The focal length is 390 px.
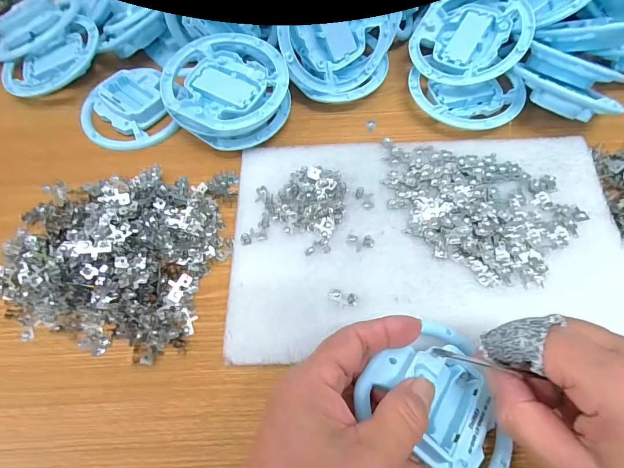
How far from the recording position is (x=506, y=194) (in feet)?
1.054

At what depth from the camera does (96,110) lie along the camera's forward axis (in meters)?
0.378

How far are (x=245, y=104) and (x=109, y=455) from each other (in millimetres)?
273

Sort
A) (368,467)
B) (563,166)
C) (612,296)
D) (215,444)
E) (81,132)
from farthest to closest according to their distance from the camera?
(81,132) > (563,166) > (612,296) > (215,444) > (368,467)

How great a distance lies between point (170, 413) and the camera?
259 millimetres

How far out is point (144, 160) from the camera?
1.191 ft

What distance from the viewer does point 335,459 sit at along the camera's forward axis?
0.555 ft

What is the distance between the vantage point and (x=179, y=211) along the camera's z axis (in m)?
0.324

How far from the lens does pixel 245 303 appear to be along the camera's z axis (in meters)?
0.284

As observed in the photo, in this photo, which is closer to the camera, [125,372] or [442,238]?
[125,372]

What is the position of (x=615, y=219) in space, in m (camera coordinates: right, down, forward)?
(0.245, -0.011, 0.313)

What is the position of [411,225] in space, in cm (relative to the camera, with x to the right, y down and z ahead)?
(7.9, -0.7, 31.1)

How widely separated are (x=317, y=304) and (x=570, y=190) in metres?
0.232

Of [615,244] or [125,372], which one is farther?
[615,244]

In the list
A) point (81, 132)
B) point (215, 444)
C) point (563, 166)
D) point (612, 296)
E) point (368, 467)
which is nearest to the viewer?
point (368, 467)

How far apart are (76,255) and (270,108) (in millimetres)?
186

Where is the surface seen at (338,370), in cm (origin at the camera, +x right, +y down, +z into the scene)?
(1.4, 7.2, 20.4)

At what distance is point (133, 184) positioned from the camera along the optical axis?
1.107 ft

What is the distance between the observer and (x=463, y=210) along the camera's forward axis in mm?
311

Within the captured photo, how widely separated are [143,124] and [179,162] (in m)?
0.055

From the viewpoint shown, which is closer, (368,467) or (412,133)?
(368,467)

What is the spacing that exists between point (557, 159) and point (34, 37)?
525 millimetres

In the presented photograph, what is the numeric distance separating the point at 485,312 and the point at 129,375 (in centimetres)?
25.3
